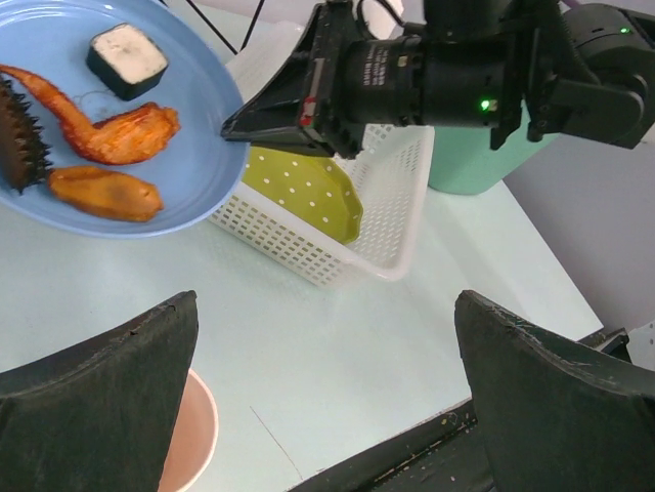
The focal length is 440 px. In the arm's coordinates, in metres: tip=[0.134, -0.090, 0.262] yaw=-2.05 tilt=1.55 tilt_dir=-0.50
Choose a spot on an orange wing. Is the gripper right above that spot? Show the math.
Orange wing: at (124, 140)
Where the gripper would land: (187, 438)
Gap right in the image ≈ -0.091 m
Gap up in the image ≈ 0.155 m
Image right, in the arm's axes = (cos(yaw), sin(yaw)) = (cos(-2.05), sin(-2.05)) = (-0.461, -0.887)
Image up, in the arm's axes = (-sin(yaw), cos(yaw)) = (0.887, -0.461)
Move = gap right × image right + gap up × image up = -0.091 × (-0.461, -0.887) + 0.155 × (0.887, -0.461) = (0.179, 0.009) m
Target = tip + move = (0.134, -0.090) + (0.179, 0.009) = (0.313, -0.081) m
Distance to move = √(0.179² + 0.009²) = 0.179 m
Lined up (within 0.02 m)? 0.179 ≥ 0.02, so no
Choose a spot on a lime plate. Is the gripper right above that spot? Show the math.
Lime plate: at (307, 185)
Where the gripper would land: (187, 438)
Gap right in the image ≈ 0.103 m
Gap up in the image ≈ 0.337 m
Image right, in the arm's axes = (cos(yaw), sin(yaw)) = (cos(-2.05), sin(-2.05)) = (-0.461, -0.887)
Image up, in the arm's axes = (-sin(yaw), cos(yaw)) = (0.887, -0.461)
Move = gap right × image right + gap up × image up = 0.103 × (-0.461, -0.887) + 0.337 × (0.887, -0.461) = (0.251, -0.247) m
Target = tip + move = (0.134, -0.090) + (0.251, -0.247) = (0.385, -0.337) m
Distance to move = √(0.251² + (-0.247)²) = 0.352 m
Lined up (within 0.02 m)? 0.352 ≥ 0.02, so no
